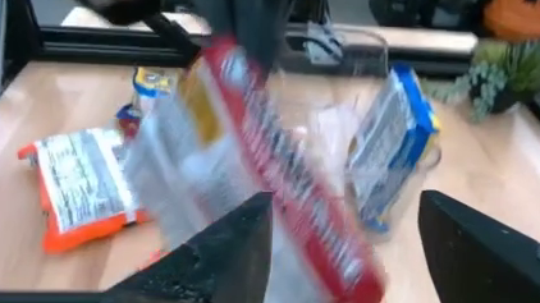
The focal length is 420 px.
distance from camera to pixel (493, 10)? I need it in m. 2.600
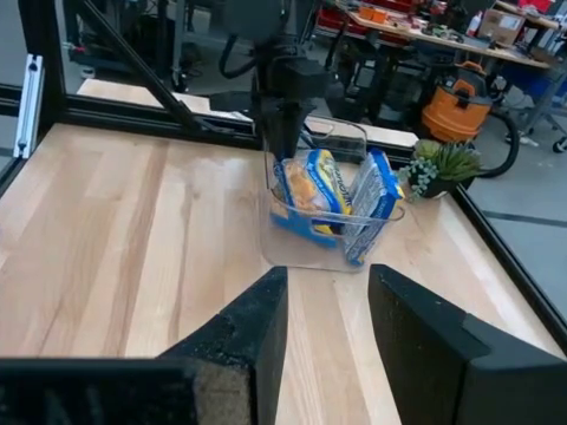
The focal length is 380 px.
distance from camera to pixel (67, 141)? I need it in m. 0.595
